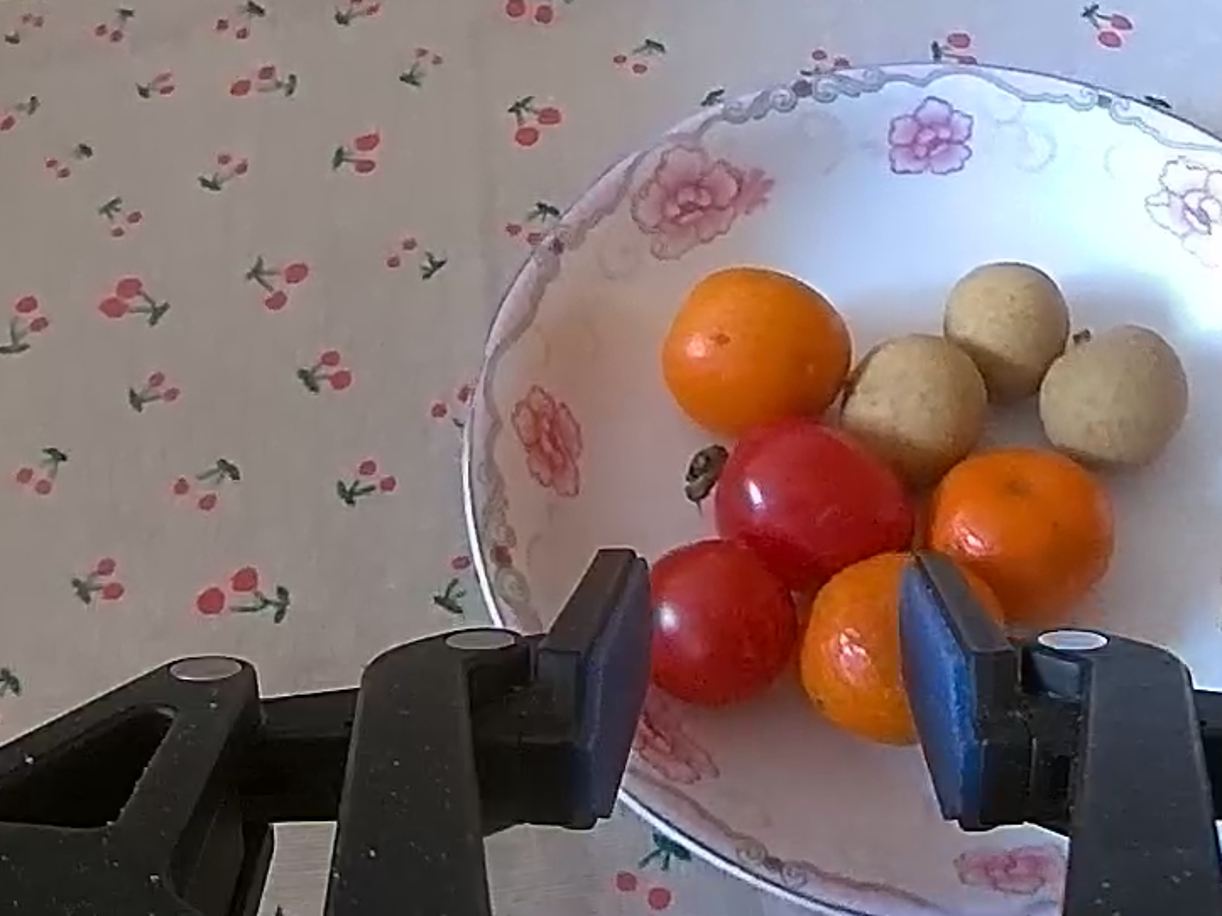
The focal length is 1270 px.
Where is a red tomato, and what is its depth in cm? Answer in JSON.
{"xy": [722, 622], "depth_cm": 20.3}
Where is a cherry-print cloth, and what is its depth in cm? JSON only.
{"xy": [114, 250], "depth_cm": 28.8}
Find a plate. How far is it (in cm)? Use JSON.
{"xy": [1212, 200], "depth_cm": 27.2}
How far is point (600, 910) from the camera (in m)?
0.201
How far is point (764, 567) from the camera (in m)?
0.210
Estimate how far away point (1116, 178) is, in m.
0.281
